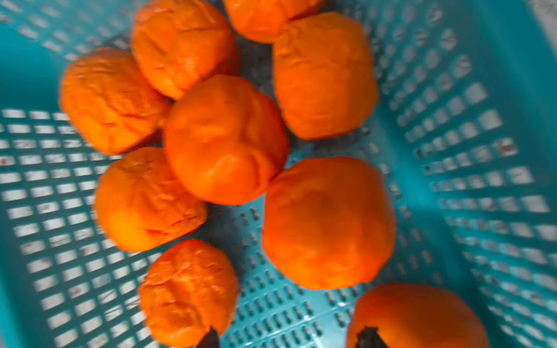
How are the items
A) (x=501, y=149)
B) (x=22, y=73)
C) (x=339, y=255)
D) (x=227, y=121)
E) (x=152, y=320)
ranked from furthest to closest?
1. (x=22, y=73)
2. (x=152, y=320)
3. (x=227, y=121)
4. (x=339, y=255)
5. (x=501, y=149)

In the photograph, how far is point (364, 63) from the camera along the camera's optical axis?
0.146m

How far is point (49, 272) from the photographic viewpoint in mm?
174

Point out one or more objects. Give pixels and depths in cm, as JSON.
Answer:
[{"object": "basket orange", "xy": [440, 333], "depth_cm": 12.6}]

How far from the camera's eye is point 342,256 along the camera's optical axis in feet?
0.440

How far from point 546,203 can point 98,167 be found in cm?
26.6

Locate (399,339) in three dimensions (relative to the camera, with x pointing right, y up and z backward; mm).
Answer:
(57, -73, -128)

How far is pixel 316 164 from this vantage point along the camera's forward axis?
0.502 feet

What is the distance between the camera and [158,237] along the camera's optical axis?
0.595 feet

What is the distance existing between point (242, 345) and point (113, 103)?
0.189 metres

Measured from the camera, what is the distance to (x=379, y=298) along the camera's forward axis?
6.02 inches

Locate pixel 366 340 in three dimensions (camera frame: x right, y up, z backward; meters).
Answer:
(0.027, -0.048, -0.084)

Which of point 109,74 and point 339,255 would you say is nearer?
point 339,255

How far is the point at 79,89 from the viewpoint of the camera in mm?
192

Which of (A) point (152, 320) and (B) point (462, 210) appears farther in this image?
(A) point (152, 320)

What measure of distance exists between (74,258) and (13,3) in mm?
151

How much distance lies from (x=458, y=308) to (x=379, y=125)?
11.1cm

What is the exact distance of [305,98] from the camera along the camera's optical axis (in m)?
0.151
